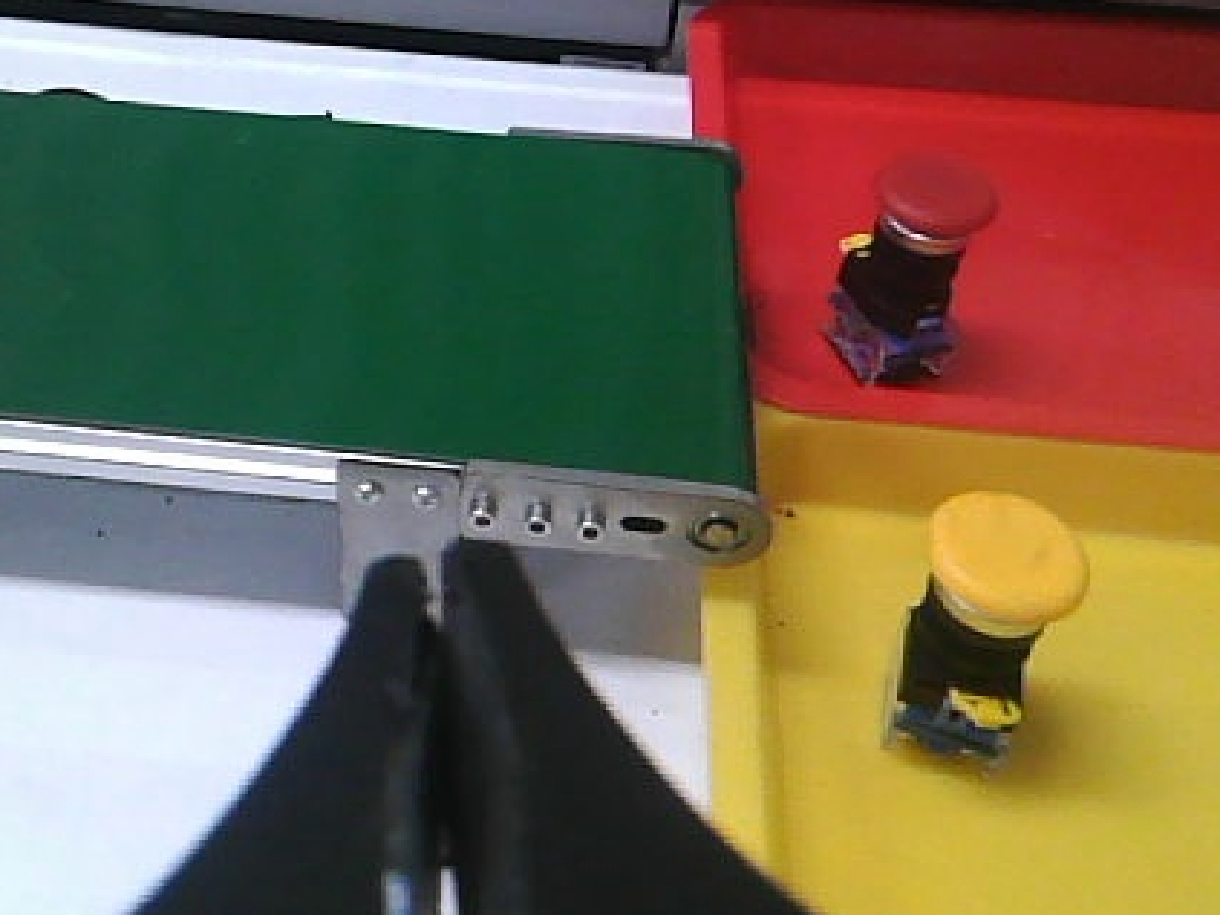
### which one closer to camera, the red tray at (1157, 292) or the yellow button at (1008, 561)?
The nearer one is the yellow button.

